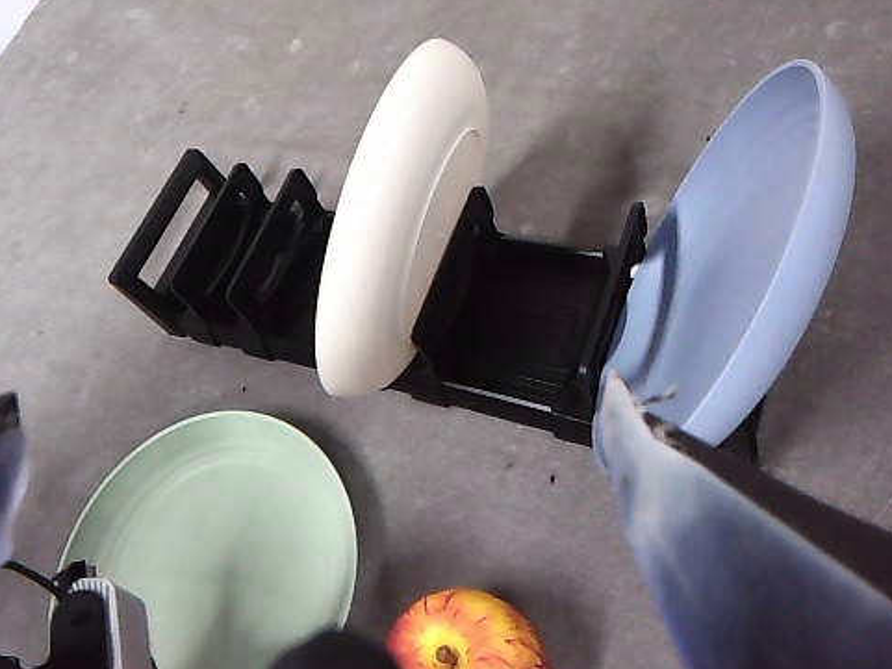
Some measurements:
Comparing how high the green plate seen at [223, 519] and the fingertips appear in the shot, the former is lower.
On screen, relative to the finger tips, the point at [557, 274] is higher.
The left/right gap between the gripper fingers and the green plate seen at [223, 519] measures 61 mm to the left.
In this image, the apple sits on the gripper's right.
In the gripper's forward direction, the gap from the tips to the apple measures 163 mm.
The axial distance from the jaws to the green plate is 310 mm.
